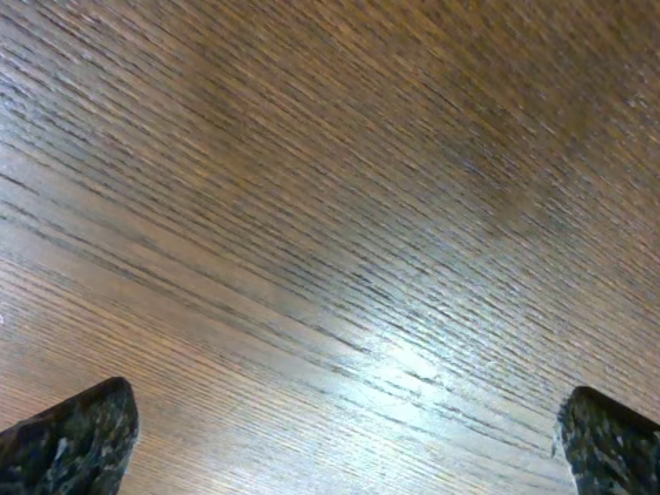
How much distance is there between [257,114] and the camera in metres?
0.095

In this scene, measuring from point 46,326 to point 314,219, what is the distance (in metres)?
0.084

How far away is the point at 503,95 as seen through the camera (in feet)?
0.292

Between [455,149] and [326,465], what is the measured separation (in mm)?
121

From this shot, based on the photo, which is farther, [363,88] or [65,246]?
[65,246]

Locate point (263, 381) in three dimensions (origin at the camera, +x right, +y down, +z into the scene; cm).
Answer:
(-2.0, 4.1, 13.7)

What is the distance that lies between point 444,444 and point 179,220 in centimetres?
11.3

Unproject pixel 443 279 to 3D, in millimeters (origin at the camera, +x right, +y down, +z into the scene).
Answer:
(29, 8, 114)

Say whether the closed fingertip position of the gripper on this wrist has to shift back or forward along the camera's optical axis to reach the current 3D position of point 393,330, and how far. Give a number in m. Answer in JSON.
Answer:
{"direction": "forward", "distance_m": 0.029}

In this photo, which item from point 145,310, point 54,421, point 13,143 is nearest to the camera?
point 54,421

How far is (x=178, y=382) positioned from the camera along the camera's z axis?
0.140 metres

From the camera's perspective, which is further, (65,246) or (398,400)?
(398,400)

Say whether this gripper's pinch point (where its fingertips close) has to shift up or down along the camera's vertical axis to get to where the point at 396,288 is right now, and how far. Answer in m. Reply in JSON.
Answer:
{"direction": "up", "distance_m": 0.023}

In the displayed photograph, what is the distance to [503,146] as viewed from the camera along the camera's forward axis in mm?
95

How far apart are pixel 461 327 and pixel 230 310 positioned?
0.064 meters

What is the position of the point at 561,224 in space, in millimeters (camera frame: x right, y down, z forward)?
(56, -5, 103)

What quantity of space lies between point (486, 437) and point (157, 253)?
11.9 centimetres

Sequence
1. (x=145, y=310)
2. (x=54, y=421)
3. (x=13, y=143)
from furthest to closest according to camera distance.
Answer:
(x=145, y=310)
(x=13, y=143)
(x=54, y=421)

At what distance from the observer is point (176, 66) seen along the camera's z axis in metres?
0.091

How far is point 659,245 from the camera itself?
0.105 m

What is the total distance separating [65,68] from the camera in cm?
9.3

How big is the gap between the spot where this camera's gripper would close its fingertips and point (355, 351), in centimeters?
3.4

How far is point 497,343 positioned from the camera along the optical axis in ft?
0.408

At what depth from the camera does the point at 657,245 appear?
105mm

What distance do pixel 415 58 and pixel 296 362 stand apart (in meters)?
0.088

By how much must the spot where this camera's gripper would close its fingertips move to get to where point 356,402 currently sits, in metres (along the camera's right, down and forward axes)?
(0.003, 0.015, 0.045)

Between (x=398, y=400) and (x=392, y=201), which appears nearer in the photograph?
(x=392, y=201)
